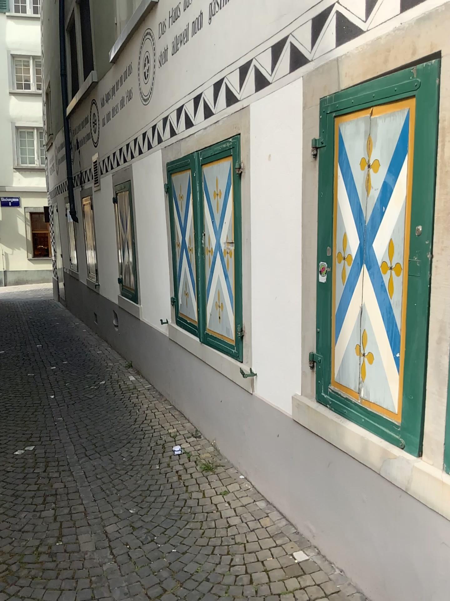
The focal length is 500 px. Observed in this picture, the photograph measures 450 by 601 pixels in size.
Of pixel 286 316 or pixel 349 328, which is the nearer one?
pixel 349 328

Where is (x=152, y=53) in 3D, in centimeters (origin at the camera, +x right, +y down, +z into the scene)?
(-71, -237, 493)

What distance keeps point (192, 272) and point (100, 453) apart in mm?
1619

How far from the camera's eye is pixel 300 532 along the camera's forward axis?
2.79 m

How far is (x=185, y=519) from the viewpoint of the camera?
118 inches

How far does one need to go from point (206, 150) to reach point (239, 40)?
2.73 ft

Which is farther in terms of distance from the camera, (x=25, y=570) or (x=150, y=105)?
(x=150, y=105)

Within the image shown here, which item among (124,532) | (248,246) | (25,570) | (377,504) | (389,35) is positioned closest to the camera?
(389,35)

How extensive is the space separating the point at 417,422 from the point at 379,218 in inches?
33.4

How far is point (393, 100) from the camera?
1.95m

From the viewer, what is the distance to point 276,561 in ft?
8.34

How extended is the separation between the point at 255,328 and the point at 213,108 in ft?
5.25

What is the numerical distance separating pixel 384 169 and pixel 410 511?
1.40 metres

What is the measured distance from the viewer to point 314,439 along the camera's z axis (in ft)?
8.81

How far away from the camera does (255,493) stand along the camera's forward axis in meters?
3.24

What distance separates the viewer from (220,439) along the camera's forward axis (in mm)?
3934

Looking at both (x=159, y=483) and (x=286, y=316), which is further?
(x=159, y=483)

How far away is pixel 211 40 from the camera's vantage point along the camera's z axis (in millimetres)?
3547

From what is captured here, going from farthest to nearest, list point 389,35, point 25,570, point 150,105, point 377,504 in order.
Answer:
point 150,105 → point 25,570 → point 377,504 → point 389,35

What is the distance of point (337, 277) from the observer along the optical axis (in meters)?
2.41

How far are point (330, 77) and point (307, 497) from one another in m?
2.20

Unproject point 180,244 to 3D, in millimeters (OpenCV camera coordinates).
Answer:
(-386, -440, 4414)

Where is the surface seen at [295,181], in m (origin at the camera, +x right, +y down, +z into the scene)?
(0.38, -0.60, 2.64)
